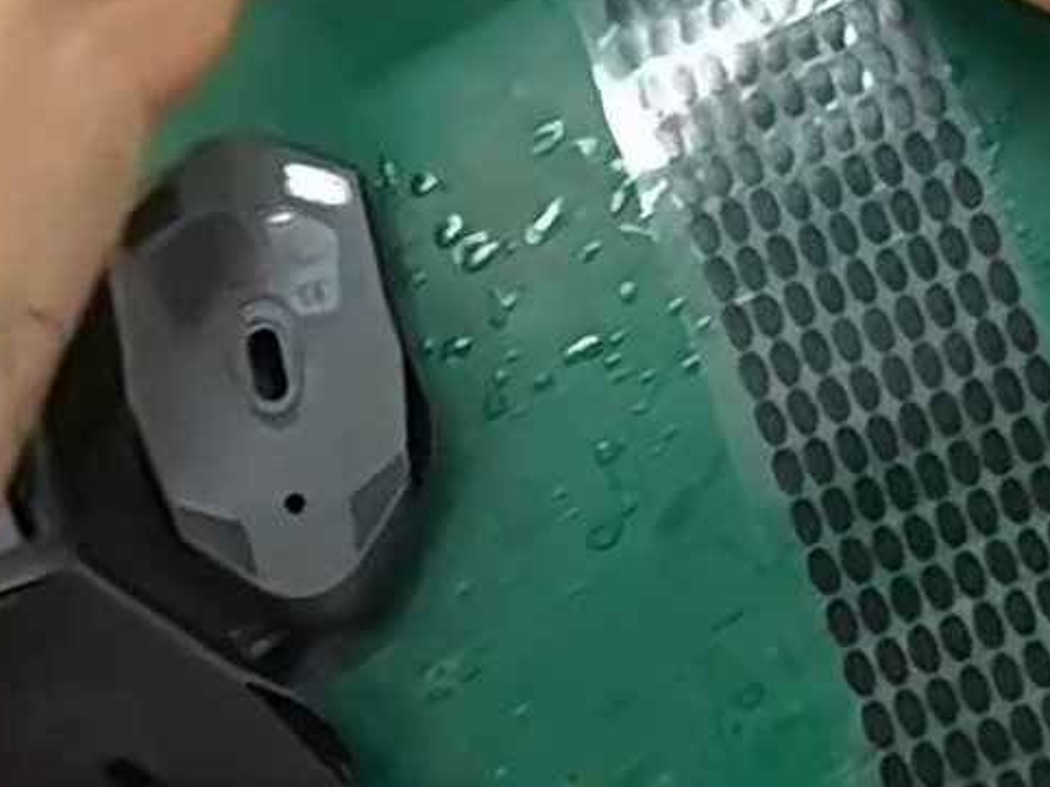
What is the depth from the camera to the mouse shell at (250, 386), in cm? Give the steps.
Edge pixels: (208, 142), (336, 633)
Physical size across the line of sight ≈ 11.8 cm
Size in the image = √((336 − 208)² + (633 − 142)²) = 507 px
Focal length ≈ 1500 px
Distance = focal length × physical size / size in the image = 1500 × 11.8 / 507 = 34.9 cm
